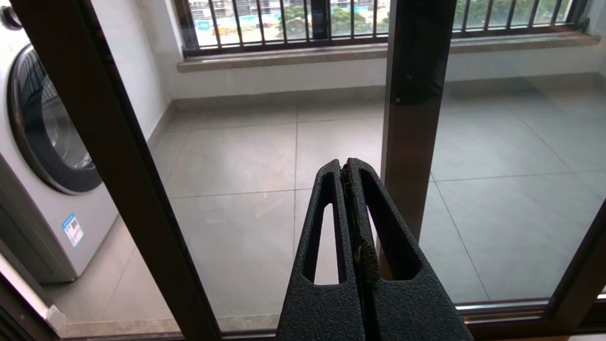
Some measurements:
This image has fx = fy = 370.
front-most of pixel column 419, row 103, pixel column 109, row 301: Pixel column 419, row 103
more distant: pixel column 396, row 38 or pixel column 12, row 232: Pixel column 12, row 232
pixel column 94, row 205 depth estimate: 127.5 cm
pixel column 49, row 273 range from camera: 125.3 cm
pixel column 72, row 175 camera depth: 117.9 cm
